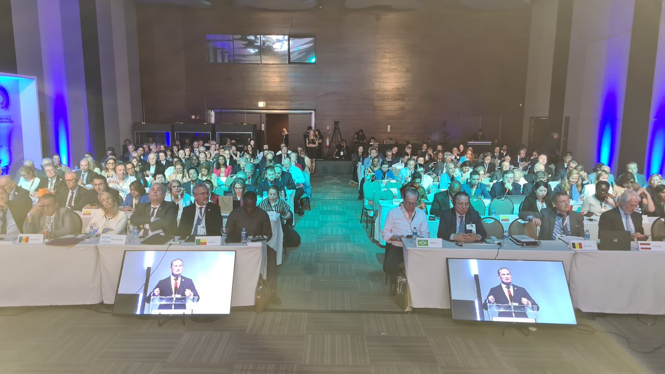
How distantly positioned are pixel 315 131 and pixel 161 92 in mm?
6515

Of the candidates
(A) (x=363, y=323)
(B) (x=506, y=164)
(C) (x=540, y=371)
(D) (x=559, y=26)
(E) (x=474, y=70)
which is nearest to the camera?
(C) (x=540, y=371)

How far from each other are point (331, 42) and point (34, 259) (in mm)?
14963

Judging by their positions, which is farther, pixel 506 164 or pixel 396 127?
pixel 396 127

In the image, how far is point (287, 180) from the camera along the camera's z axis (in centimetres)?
813

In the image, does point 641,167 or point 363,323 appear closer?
point 363,323

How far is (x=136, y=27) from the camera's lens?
17.0m

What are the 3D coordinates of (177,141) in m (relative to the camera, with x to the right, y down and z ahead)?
(-5.21, -1.52, 14.41)

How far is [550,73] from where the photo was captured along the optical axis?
15492 millimetres

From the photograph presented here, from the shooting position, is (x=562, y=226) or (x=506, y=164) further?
(x=506, y=164)

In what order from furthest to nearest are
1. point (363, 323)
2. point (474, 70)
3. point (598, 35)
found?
point (474, 70)
point (598, 35)
point (363, 323)

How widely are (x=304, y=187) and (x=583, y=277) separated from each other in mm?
6215

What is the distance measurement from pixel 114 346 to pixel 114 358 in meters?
0.22

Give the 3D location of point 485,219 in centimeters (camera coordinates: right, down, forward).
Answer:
(196, 41, 552)

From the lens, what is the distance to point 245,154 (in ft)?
38.7

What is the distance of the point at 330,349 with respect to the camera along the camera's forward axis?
394cm

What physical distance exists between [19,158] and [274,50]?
1022 centimetres

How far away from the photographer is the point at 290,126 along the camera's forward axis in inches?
716

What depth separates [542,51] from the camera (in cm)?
1616

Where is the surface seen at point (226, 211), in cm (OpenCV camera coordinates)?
(-165, 38, 668)

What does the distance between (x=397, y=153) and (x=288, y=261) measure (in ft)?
34.2

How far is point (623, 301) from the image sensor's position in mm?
4410

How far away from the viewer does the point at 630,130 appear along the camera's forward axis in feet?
35.3
